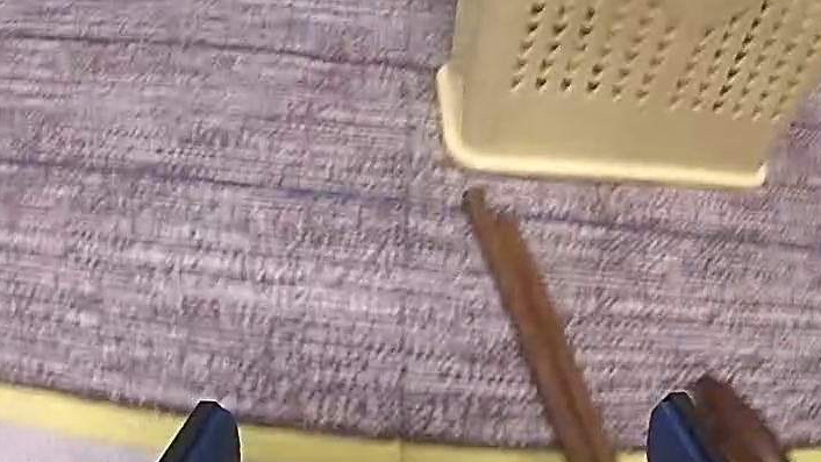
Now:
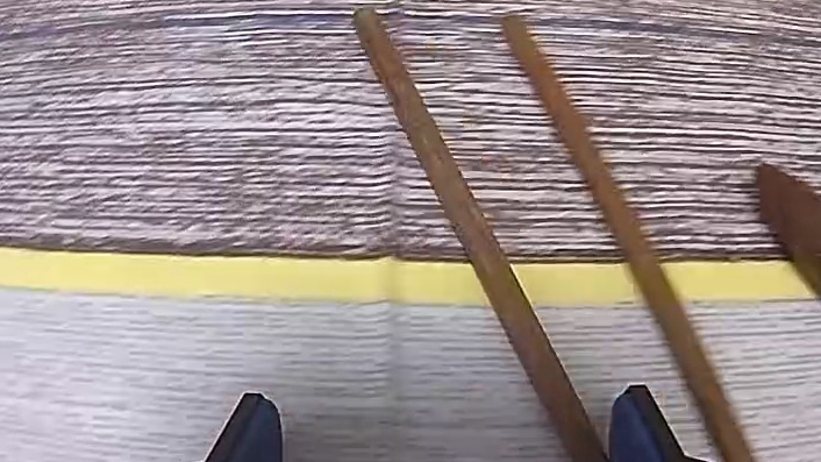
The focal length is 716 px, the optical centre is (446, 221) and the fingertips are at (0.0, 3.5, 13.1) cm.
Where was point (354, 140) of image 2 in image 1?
[367, 326]
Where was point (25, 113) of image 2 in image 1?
[59, 254]
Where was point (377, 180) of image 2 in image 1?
[387, 368]
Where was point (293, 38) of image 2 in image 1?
[311, 214]
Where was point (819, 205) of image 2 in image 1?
[748, 414]
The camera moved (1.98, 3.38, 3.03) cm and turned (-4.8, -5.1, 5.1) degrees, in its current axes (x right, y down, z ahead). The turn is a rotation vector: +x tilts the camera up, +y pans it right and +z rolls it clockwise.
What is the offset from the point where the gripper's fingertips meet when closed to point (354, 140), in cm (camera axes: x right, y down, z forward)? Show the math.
In image 1: (367, 326)
Lens distortion: small
With the camera's turn undone = (367, 326) rotated by (4.8, 5.1, -5.1) degrees = (438, 269)
Disparity in y = 269 - 140 = 129 px
Pixels from centre = 269 - 221 = 48 px
Depth = (focal length * move down - pixels from centre * move ahead) / disparity = (716 * 3.38 - 48 * 3.03) / 129 = (2420.08 - 145.44) / 129 = 2274.64 / 129 = 17.6 cm
Right of the camera = (x - centre x) * depth / focal length = (354 - 446) * 17.6 / 716 = -2.3 cm
Down from the camera = (y - centre y) * depth / focal length = (140 - 221) * 17.6 / 716 = -2.0 cm
Offset = (right, down, depth) - fingertips = (-2.3, -2.0, 17.6) - (0.0, 3.5, 13.1) = (-2.3, -5.5, 4.5) cm
If I closed now, would that point be between the fingertips? no
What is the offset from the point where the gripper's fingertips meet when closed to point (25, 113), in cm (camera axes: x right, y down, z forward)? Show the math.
In image 1: (59, 254)
Lens distortion: too large to triangulate
Estimated depth ≈ 17.6 cm
Right of the camera ≈ -12.0 cm
Down from the camera ≈ -3.1 cm
Offset = (right, down, depth) - fingertips = (-12.0, -3.1, 17.6) - (0.0, 3.5, 13.1) = (-12.0, -6.6, 4.5) cm
If I closed now, would that point be between the fingertips? no
